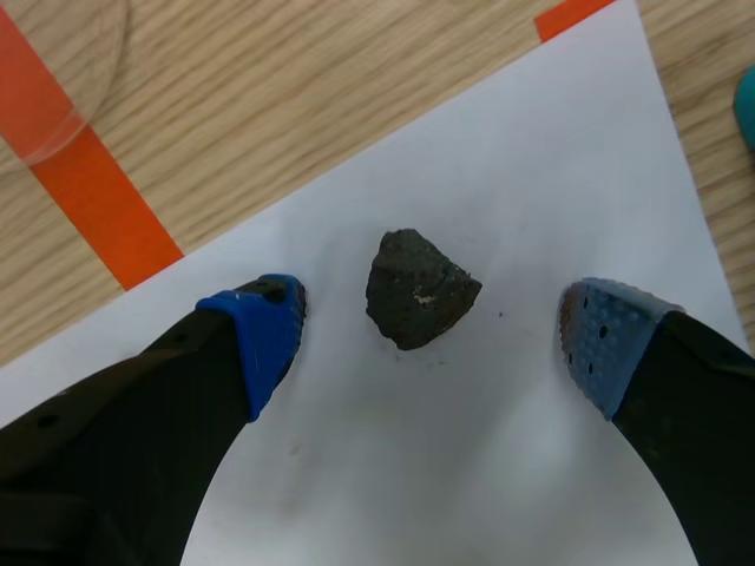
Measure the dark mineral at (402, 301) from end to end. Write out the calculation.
True span ≈ 2.2 cm
Edges: (380, 329), (442, 253)
Apparent span = sqrt((442 - 380)^2 + (329 - 253)^2) = 98 px
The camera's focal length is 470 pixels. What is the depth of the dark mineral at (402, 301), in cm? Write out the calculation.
Distance = focal length * true span / apparent span = 470 * 2.2 / 98 = 10.6 cm
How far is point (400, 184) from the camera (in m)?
0.108
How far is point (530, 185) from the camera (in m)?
0.107
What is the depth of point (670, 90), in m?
0.099
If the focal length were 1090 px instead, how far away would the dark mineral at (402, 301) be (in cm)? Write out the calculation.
Distance = focal length * true span / apparent span = 1090 * 2.2 / 98 = 24.5 cm
